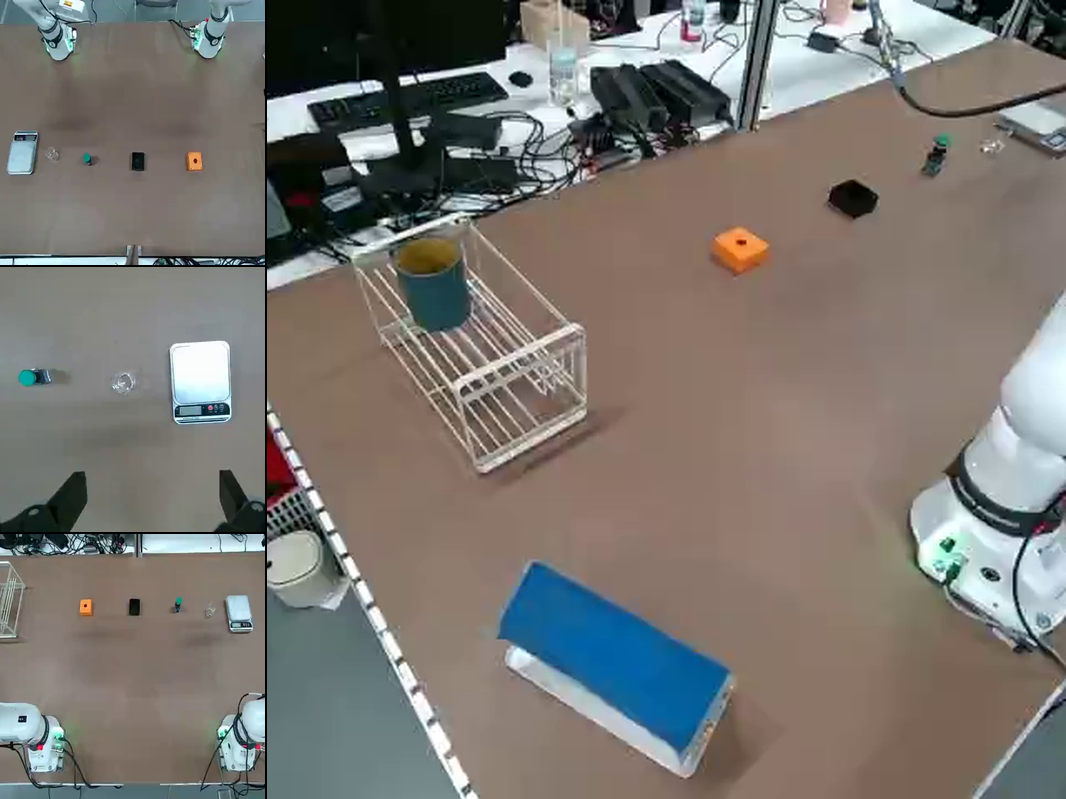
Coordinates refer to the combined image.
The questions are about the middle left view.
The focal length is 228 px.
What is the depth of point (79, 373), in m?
0.593
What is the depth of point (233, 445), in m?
0.606
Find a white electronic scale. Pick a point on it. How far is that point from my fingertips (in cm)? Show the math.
Where the fingertips would meet: at (154, 471), depth ≈ 15.6 cm
White electronic scale: at (201, 382), depth ≈ 56.1 cm
Forward = object depth - fingertip depth = 56.1 - 15.6 = 40.5 cm
Right of the fingertips ≈ 9.3 cm
Down from the fingertips ≈ -7.8 cm
Straight-line distance = √(forward² + right² + down²) = √(40.5² + 9.3² + (-7.8)²) = 42.3 cm
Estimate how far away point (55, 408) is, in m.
0.605
